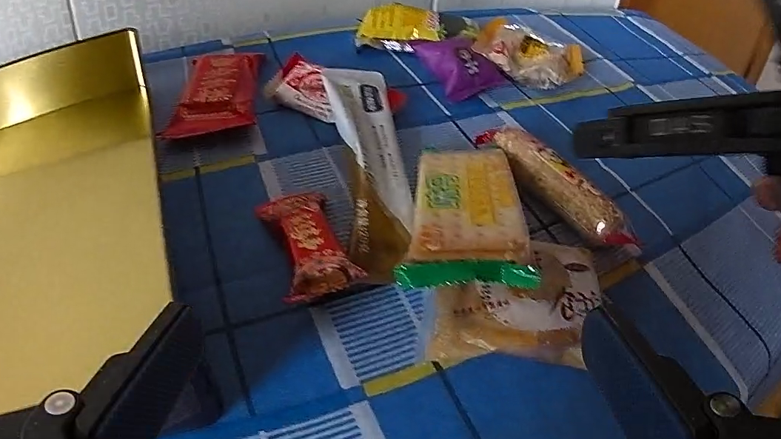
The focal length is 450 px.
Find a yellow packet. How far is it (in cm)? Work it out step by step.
Position in the image: (399, 24)
Endpoints: (357, 25), (441, 25)
Apparent span = 441 − 357 = 84 px
True span ≈ 7.4 cm
Distance from the camera = focal length × true span ÷ apparent span = 450 × 7.4 ÷ 84 = 39.6 cm
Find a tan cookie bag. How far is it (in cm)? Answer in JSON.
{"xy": [514, 311], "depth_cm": 17.8}
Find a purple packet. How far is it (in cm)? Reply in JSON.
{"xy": [458, 66], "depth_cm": 32.7}
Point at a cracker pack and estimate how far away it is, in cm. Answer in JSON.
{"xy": [469, 203], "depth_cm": 21.0}
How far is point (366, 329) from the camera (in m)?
0.190
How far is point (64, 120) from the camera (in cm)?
27.9
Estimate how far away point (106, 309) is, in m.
0.178
